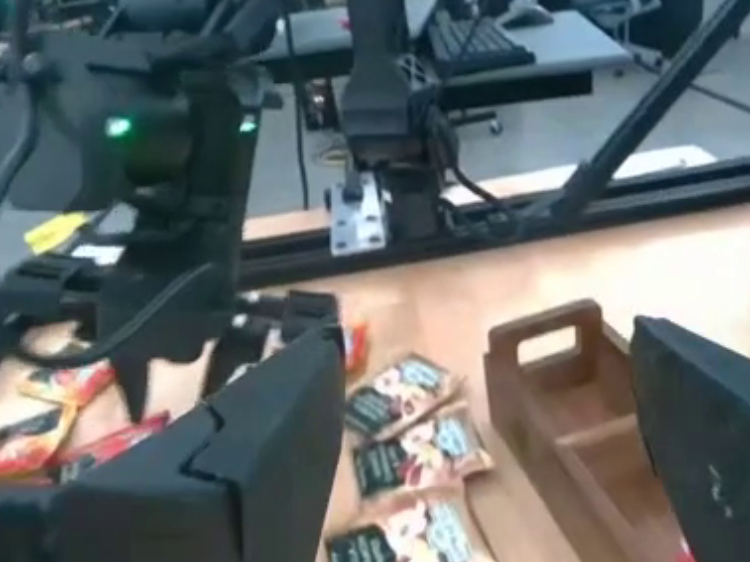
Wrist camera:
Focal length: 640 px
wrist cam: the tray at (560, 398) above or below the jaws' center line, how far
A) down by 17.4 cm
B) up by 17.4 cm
A
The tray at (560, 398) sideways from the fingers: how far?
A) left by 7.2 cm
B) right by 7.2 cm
B
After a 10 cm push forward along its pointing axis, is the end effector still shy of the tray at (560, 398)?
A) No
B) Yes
B
